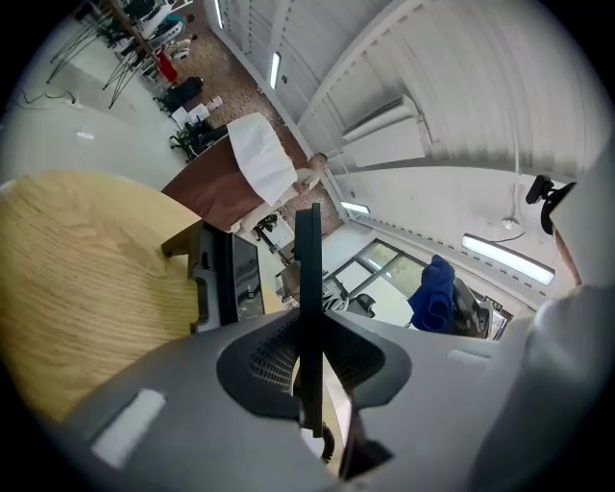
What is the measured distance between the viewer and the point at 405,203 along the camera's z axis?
8.343 ft

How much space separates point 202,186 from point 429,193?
2.82 metres

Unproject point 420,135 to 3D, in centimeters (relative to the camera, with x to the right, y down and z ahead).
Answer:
(127.8, -120.5, 120.2)

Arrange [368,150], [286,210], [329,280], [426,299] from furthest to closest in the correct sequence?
[286,210], [329,280], [368,150], [426,299]

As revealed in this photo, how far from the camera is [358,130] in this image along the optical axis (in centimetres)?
189.2

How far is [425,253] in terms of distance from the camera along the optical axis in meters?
2.44

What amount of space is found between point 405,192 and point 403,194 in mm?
77

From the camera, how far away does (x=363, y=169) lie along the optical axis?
2779 millimetres

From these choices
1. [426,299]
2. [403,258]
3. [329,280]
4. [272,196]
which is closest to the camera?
[426,299]

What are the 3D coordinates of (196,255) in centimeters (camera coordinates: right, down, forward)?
(-11.7, 1.5, 12.8)

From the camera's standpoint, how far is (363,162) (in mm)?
2375

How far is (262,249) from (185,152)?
2.71 metres

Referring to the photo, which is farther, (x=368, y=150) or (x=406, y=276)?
(x=406, y=276)

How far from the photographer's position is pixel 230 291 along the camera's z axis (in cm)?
15.6

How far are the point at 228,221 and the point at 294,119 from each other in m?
4.48

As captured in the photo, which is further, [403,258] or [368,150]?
[403,258]

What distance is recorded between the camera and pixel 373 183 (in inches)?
117.73

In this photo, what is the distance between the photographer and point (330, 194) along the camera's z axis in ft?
14.51

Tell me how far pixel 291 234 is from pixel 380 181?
8.727ft

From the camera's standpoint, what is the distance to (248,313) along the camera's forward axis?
0.17 metres

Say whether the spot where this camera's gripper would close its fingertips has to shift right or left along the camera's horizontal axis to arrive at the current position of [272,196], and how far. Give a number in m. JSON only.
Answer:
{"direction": "left", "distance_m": 0.208}

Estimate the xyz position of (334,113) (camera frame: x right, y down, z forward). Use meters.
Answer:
(0.527, -2.608, 2.395)

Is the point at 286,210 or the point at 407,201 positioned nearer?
the point at 407,201

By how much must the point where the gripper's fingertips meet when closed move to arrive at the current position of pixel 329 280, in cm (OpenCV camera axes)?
(51.8, 99.5, 361.9)

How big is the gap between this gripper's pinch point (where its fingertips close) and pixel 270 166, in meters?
0.71

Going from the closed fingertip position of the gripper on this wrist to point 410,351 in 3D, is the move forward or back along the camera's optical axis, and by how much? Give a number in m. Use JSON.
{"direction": "back", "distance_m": 0.067}

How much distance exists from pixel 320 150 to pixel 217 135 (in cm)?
280.6
